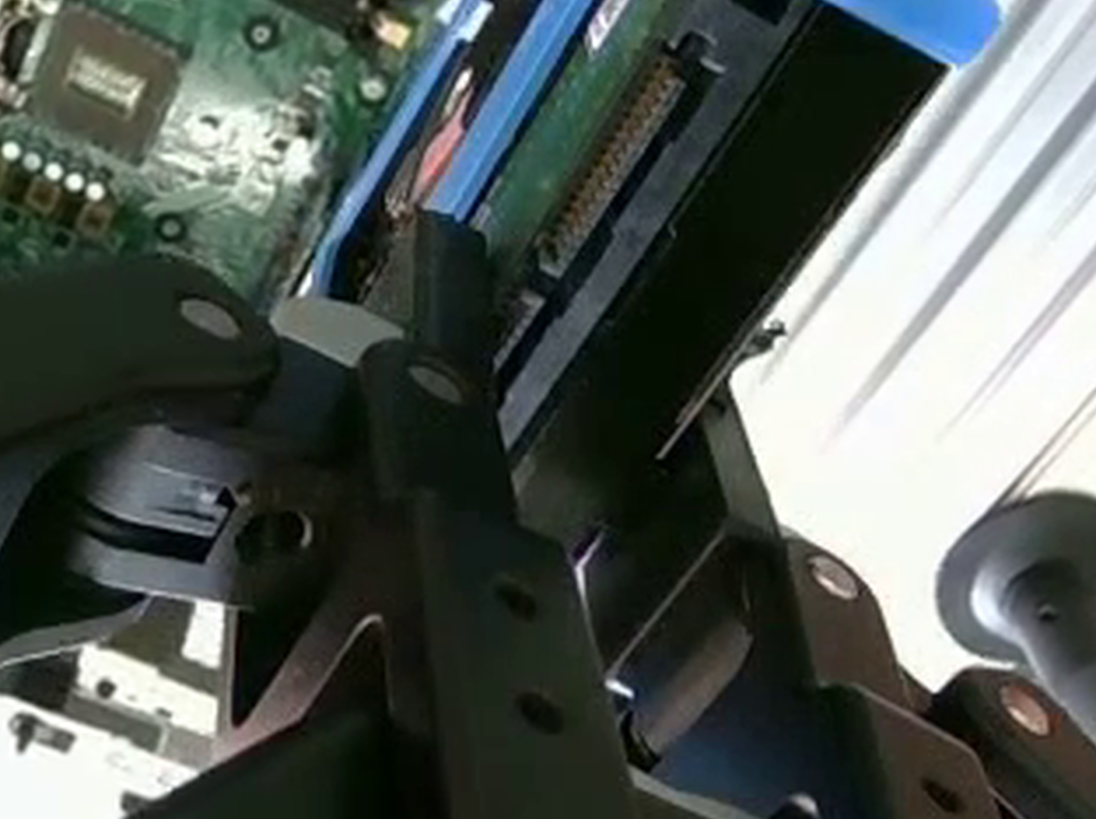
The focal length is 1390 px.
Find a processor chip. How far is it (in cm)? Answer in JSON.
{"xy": [106, 85], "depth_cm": 44.3}
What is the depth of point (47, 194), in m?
0.458
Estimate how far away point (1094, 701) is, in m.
0.502
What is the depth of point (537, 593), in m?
0.093
